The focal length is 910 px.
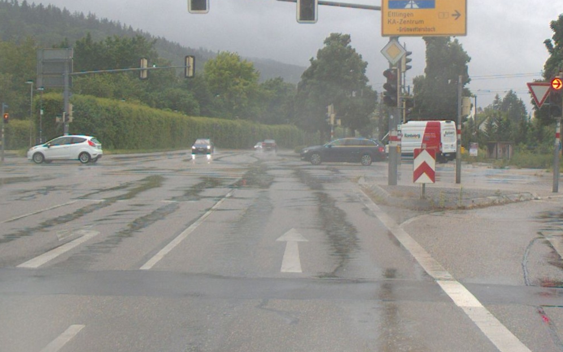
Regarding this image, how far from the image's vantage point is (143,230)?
14130 millimetres

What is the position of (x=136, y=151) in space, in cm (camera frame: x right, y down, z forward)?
(-1179, -196, 7513)

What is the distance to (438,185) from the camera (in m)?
20.7

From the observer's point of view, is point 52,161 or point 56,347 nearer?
point 56,347

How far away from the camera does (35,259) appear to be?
11.0 m

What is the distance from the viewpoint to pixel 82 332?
7142 millimetres

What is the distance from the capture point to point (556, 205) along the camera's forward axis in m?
21.7

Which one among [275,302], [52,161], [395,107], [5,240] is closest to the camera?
[275,302]

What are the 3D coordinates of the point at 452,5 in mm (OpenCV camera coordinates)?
(5177, -4914, 27249)

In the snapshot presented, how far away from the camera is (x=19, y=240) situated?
42.6 feet

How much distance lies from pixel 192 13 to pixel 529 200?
11406 millimetres

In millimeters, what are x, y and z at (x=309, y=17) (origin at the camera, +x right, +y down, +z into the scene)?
(857, -4628, 27777)

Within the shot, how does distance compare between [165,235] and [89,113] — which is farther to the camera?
[89,113]

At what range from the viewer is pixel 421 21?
27.5 m

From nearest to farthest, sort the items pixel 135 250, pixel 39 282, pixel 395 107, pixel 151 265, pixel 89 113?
pixel 39 282 → pixel 151 265 → pixel 135 250 → pixel 395 107 → pixel 89 113

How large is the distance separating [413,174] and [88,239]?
9.28 metres

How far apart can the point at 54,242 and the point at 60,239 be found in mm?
200

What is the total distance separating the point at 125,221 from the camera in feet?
52.1

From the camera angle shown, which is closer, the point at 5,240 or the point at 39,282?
the point at 39,282

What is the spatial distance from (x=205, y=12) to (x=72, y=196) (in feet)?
27.1

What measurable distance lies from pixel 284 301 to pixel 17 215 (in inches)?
373

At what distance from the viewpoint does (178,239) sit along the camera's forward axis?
1341 cm

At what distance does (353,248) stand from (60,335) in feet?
46.1
